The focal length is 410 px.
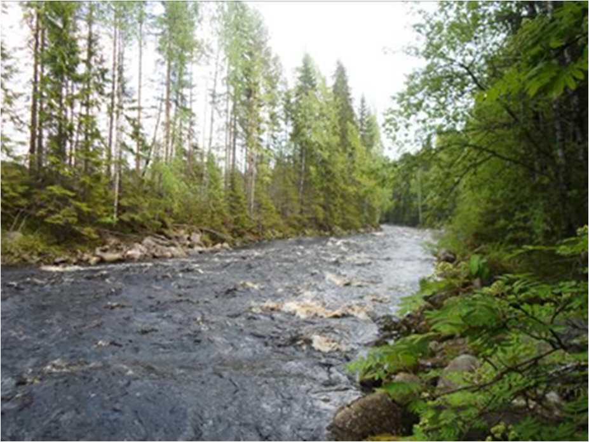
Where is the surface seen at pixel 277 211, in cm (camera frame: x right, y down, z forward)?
(-121, -67, 2978)

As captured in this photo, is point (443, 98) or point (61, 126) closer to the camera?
point (443, 98)

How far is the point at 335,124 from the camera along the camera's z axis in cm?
3428

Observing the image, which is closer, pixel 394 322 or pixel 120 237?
pixel 394 322

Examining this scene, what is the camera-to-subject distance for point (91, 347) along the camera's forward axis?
5383 mm

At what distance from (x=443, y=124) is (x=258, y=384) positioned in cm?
578

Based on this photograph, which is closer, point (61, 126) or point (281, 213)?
point (61, 126)

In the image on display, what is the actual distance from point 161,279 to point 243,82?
1826 centimetres

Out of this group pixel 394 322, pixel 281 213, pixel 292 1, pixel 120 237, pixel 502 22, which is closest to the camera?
pixel 292 1

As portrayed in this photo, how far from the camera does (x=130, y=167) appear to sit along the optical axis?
1944cm

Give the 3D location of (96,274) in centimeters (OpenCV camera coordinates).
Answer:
(-485, 130, 1002)

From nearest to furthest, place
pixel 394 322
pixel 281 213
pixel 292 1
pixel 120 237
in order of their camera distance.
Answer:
pixel 292 1 → pixel 394 322 → pixel 120 237 → pixel 281 213

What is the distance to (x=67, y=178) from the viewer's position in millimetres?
14742

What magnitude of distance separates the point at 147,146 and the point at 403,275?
14.1m

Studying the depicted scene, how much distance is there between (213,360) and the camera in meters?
5.22

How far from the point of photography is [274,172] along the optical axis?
3466 cm

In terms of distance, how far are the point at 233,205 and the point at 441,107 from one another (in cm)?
1766

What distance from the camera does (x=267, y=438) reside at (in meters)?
3.52

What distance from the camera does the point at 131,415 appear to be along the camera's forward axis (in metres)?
3.82

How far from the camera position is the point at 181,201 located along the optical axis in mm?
19344

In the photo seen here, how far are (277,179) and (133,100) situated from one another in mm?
16374

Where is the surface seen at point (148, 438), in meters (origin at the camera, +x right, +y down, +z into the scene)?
(-1.24, 1.85, 3.47)

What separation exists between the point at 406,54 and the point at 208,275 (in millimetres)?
6906
